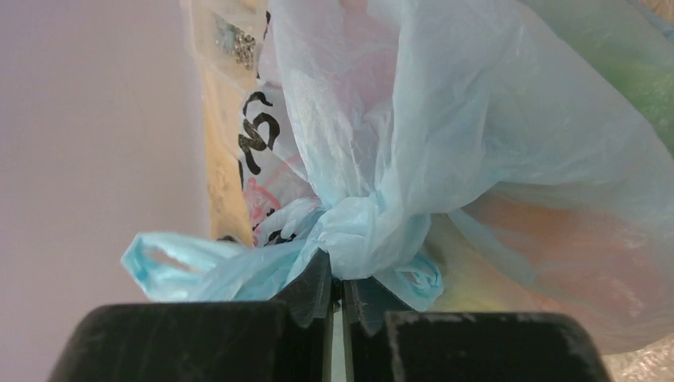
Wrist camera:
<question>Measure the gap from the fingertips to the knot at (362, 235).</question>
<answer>0.032 meters</answer>
